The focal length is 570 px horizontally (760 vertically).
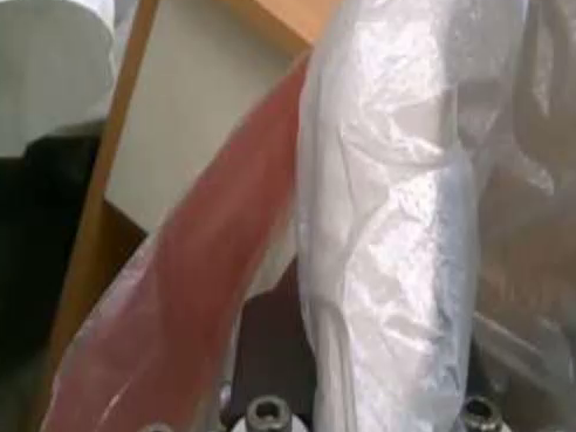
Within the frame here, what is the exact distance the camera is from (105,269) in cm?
49.2

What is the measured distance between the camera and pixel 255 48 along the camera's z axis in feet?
1.234

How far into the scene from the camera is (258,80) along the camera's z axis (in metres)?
0.382

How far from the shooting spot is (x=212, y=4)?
1.238 feet

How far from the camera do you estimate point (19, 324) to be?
26.13 inches

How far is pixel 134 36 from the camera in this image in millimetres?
400
